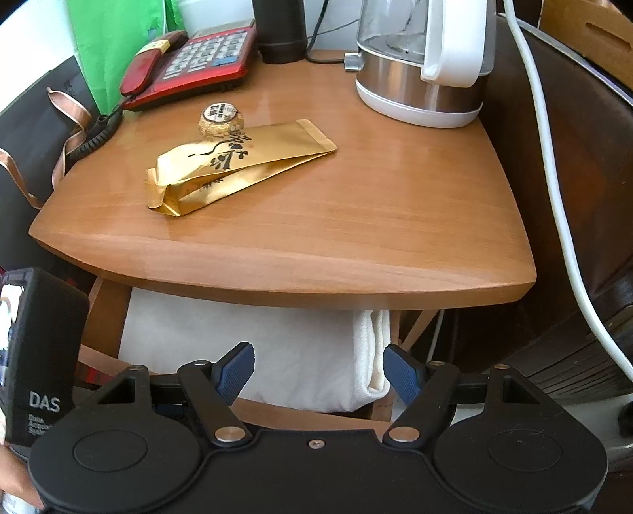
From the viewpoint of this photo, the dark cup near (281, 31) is 29 centimetres away.
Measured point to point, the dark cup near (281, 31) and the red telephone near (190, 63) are 13 centimetres apart.
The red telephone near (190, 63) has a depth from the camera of 27 centimetres.
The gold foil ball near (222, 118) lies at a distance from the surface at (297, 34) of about 23 centimetres.
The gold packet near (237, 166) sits 18 centimetres from the camera.
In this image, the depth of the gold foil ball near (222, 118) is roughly 20 centimetres.
